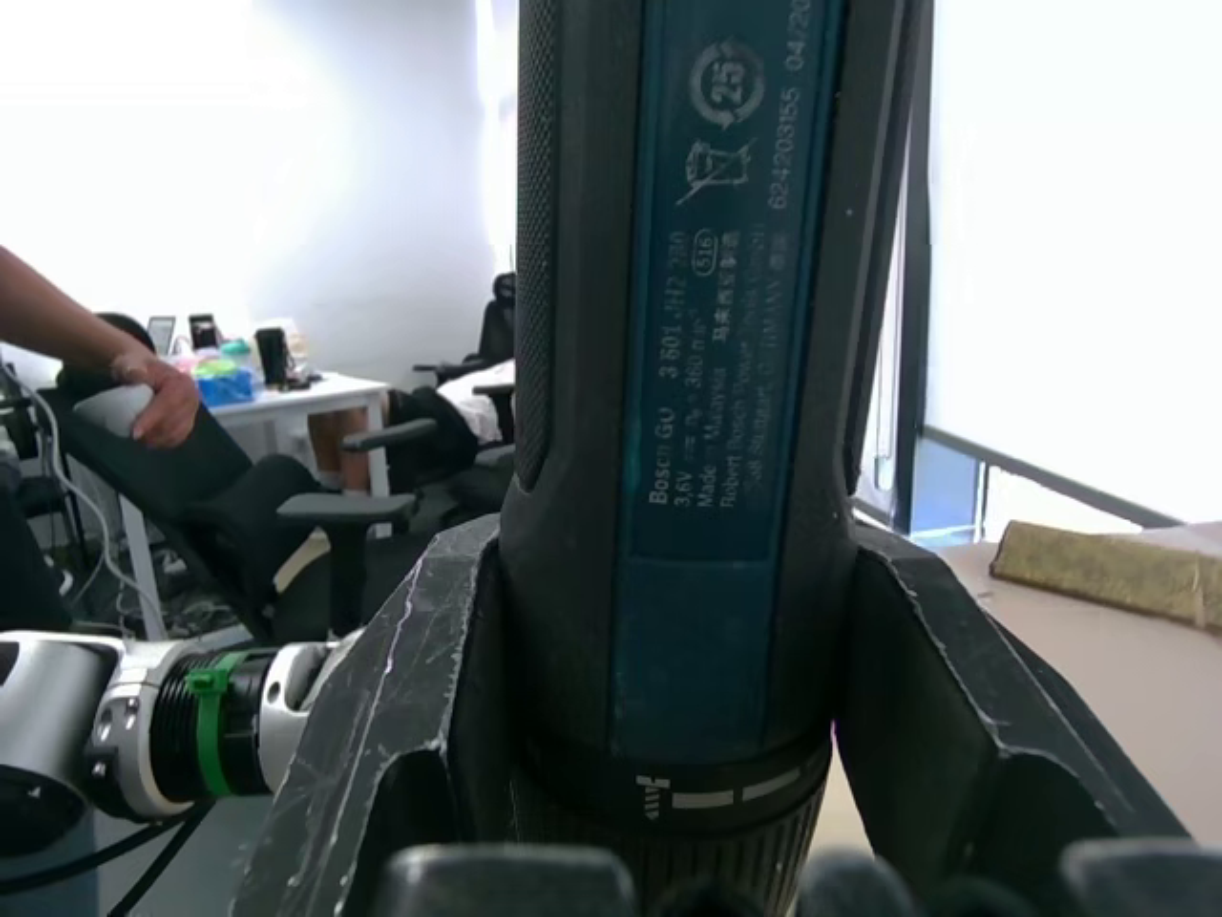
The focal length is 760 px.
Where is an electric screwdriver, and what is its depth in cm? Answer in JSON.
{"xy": [697, 132], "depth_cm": 5.8}
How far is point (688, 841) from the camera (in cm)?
7.6
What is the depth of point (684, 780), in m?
0.074
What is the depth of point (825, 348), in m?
0.063
